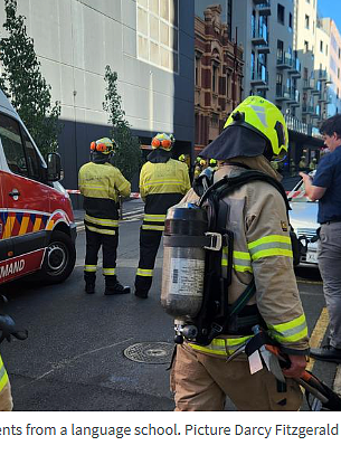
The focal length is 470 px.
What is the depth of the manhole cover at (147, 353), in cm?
378.0
